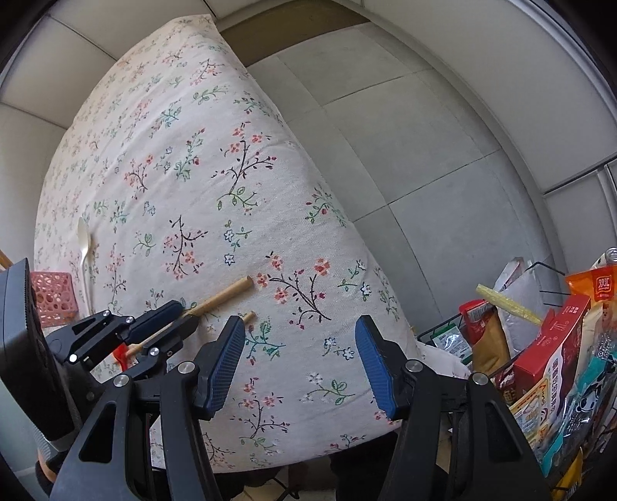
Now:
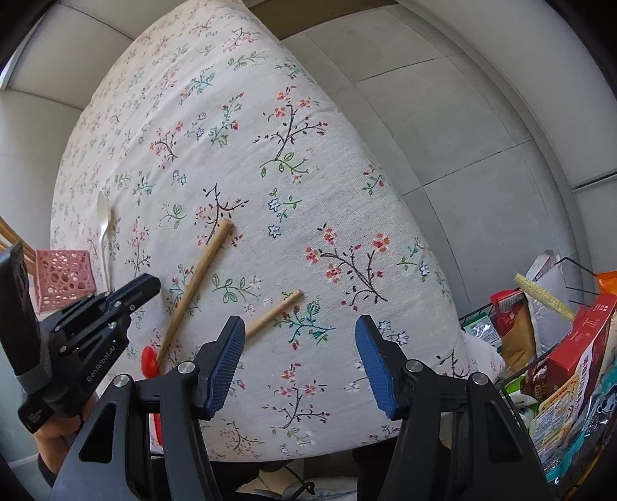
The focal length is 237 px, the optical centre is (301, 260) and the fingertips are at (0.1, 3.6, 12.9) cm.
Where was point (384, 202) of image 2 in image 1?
[326, 229]
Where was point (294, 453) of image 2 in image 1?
[263, 463]
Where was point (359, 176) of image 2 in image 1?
[302, 206]
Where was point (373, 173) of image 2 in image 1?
[316, 202]
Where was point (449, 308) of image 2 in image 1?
[395, 324]
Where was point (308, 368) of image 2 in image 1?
[266, 382]
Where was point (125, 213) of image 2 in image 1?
[103, 239]
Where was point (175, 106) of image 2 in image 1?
[146, 139]
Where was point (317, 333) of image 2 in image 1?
[271, 350]
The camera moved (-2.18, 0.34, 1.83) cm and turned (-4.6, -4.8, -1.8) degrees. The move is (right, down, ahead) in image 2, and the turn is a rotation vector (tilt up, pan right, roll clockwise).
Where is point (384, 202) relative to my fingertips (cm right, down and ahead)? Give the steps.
Match in image 1: (326, 229)
Lens distortion: too large to triangulate
Depth by eye ≈ 14.3 cm
Right of the camera ≈ 5.4 cm
Down from the camera ≈ -3.8 cm
From the fingertips = (right, down, depth) − fingertips = (5.4, -3.8, 14.3) − (0.1, 3.6, 12.9) = (5.3, -7.4, 1.4) cm
Would closing now pinch that exact spot? no
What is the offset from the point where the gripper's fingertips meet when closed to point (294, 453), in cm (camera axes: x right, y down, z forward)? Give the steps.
Match in image 1: (263, 463)
Lens distortion: too large to triangulate
Depth by eye ≈ 16.7 cm
Right of the camera ≈ -0.7 cm
Down from the camera ≈ 18.1 cm
From the fingertips = (right, down, depth) − fingertips = (-0.7, 18.1, 16.7) − (0.1, 3.6, 12.9) = (-0.8, 14.5, 3.8) cm
Would closing now pinch that exact spot? no
